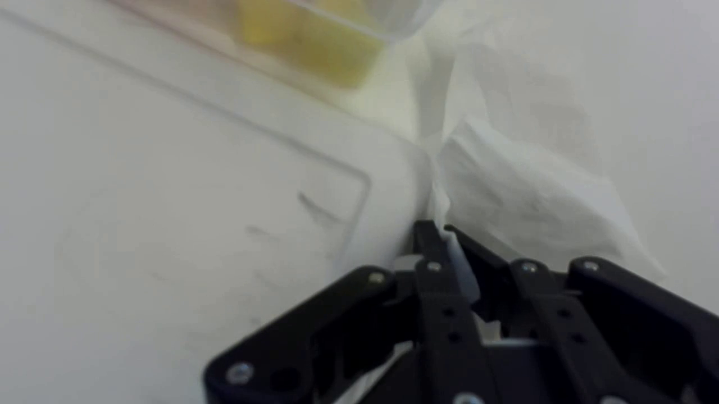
The translucent lid at (387, 184) appears at a camera distance of 187mm.
The translucent lid at (387, 184) lies at a distance from the napkin at (533, 196) of about 61mm.
The napkin at (533, 196) is at a depth of 164mm.
The nearer to the camera, of the point at (626, 75) and the point at (202, 132), is the point at (202, 132).
Looking through the camera, the point at (606, 121) is about 213mm away.
